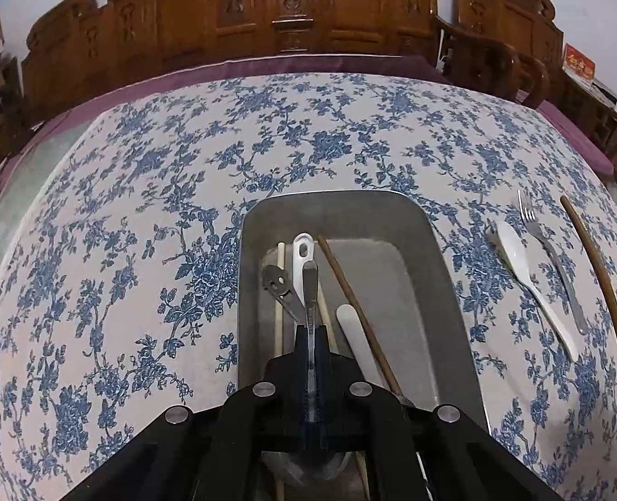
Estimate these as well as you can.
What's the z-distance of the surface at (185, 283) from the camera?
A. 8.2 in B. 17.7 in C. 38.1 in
A.
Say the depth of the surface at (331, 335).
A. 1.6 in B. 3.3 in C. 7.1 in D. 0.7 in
C.
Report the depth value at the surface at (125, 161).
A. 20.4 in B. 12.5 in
B.
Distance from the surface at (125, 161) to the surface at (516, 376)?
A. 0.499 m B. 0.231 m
A.
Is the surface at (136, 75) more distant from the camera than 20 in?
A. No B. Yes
B.
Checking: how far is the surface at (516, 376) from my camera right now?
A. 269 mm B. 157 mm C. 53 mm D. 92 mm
B.
